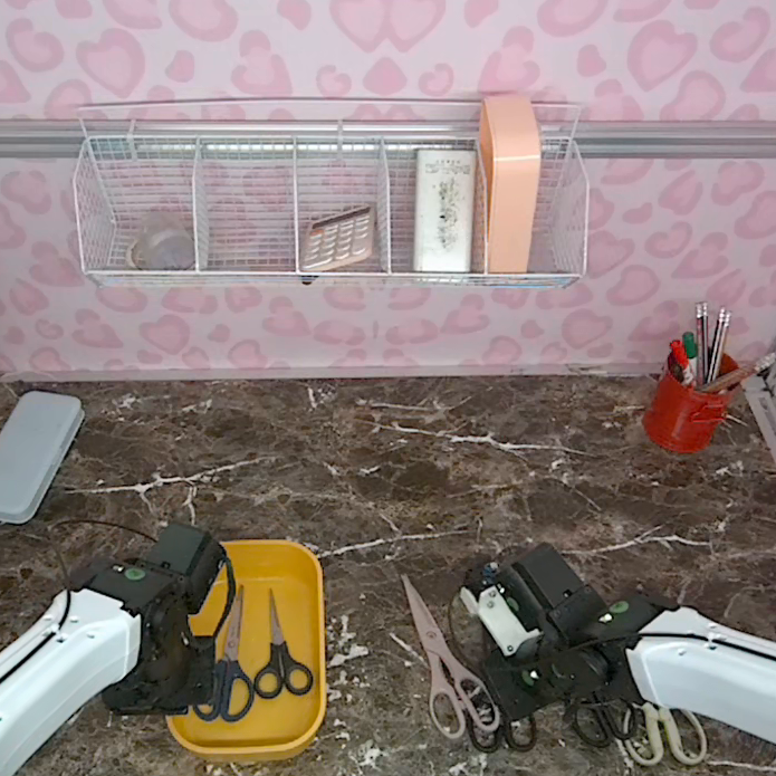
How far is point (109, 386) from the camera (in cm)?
123.3
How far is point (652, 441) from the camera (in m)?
1.159
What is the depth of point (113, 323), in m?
1.206
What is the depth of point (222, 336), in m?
1.228
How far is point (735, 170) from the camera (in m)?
1.030
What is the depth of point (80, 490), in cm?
110.7
